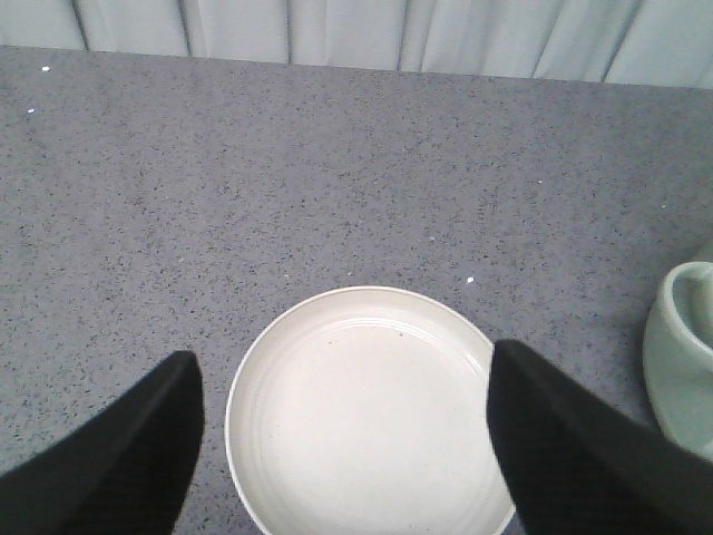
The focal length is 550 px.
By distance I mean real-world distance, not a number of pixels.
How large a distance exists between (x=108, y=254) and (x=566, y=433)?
1.470 ft

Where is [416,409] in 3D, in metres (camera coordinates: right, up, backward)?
(0.049, -0.114, -0.382)

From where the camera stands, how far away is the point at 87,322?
0.428 metres

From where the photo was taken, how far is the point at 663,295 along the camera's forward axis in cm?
31.3

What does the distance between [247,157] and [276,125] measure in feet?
0.184

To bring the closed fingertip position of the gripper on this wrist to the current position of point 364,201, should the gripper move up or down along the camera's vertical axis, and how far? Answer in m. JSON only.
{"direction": "up", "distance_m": 0.070}

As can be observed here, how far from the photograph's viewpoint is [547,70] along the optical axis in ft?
2.111

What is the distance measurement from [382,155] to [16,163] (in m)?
0.353

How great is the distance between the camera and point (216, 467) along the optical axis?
1.185ft

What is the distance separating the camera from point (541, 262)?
47.8cm

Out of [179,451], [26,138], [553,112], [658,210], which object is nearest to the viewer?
[179,451]

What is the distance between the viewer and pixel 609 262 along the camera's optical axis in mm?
481

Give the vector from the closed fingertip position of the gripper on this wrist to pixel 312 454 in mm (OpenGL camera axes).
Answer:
(-21, -106, -241)

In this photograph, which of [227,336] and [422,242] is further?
[422,242]

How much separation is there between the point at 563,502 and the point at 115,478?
0.068m

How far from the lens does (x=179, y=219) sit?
49.6 cm

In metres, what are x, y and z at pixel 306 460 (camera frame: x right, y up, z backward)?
(-0.024, -0.140, -0.358)

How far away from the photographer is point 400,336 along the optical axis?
0.416 metres

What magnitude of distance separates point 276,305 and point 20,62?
1.482ft

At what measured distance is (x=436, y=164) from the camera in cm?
55.3

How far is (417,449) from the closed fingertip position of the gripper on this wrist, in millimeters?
269

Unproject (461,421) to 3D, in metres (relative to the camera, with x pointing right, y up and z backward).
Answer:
(0.079, -0.120, -0.376)

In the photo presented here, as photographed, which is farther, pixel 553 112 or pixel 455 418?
pixel 553 112

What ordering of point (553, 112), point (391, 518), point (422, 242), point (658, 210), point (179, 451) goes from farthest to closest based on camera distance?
1. point (553, 112)
2. point (658, 210)
3. point (422, 242)
4. point (391, 518)
5. point (179, 451)

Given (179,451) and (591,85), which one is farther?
(591,85)

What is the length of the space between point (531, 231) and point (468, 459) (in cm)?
22.4

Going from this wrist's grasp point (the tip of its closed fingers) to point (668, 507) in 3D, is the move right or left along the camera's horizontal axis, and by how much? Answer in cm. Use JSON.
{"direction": "right", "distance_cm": 3.6}
